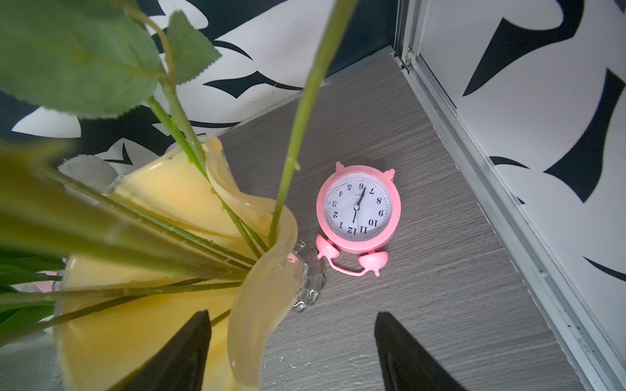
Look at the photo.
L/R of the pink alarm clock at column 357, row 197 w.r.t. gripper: right
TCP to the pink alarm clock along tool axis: 0.20 m
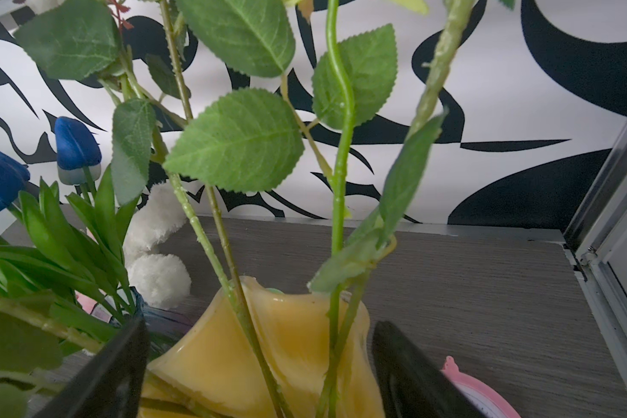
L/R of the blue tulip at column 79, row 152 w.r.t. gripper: left
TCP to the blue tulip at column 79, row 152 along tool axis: 0.16 m
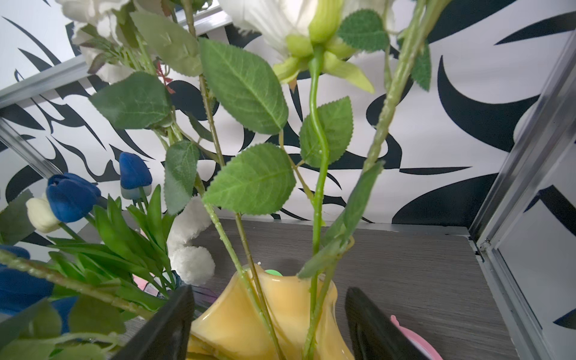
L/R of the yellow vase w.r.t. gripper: left
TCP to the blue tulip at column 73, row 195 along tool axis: 0.11 m
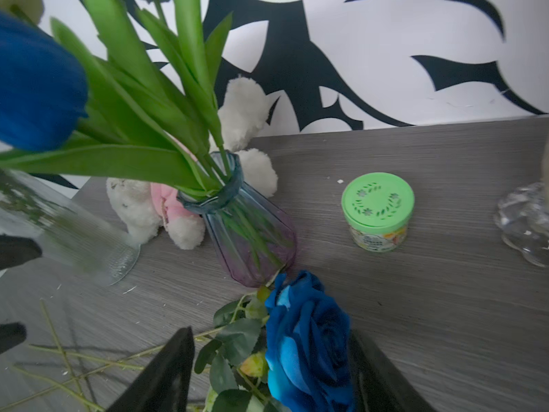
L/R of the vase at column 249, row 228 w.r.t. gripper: left
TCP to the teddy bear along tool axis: 0.26 m
